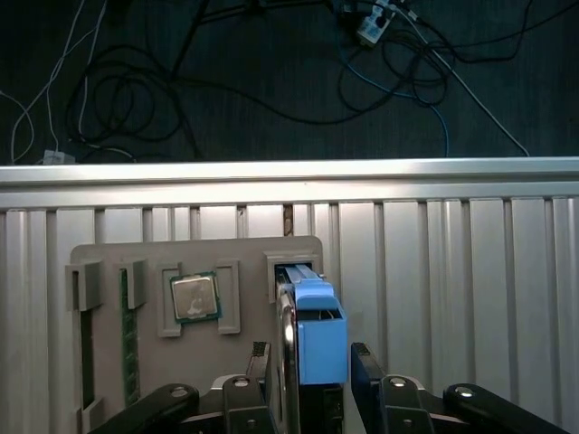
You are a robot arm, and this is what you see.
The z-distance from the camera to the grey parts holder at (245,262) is 30 cm.
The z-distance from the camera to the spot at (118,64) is 116 cm.
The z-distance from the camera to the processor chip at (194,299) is 28 cm.
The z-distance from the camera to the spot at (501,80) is 124 cm.
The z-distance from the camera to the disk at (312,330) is 15 cm.
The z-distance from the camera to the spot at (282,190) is 31 cm.
